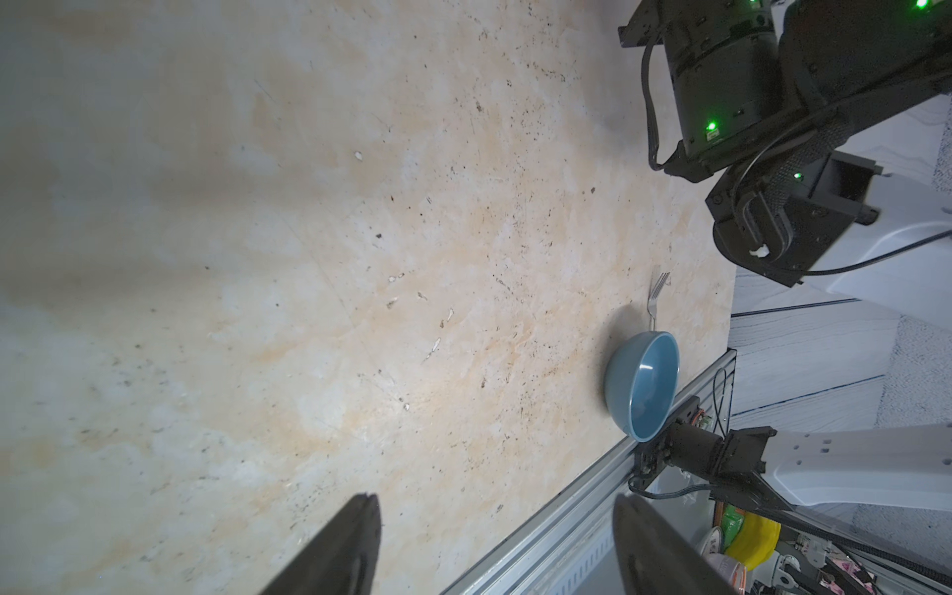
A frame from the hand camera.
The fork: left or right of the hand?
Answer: right
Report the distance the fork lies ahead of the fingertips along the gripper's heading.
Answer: about 33.2 centimetres
